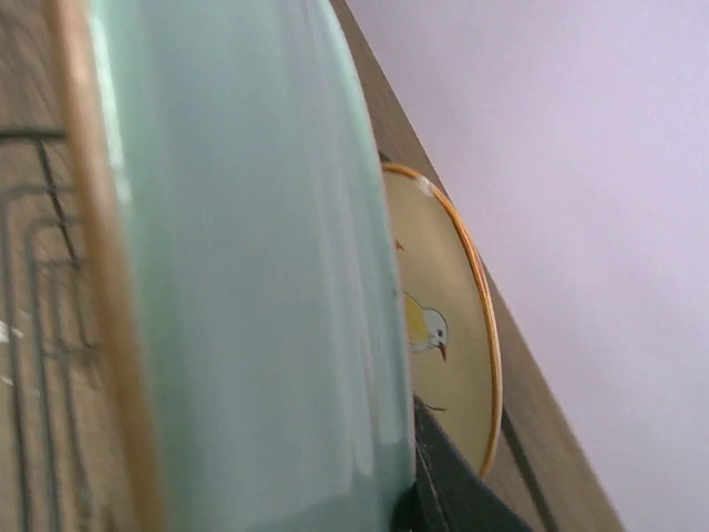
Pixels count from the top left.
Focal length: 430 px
From the viewpoint of this photo, the surface at (553, 500) is 15 inches away.
The nearer to the camera, of the surface at (45, 137) and the surface at (538, 497), is the surface at (45, 137).
The surface at (546, 183) is at a depth of 17 inches.
The depth at the surface at (656, 497) is 15 inches.
The depth of the surface at (30, 99) is 13 inches.
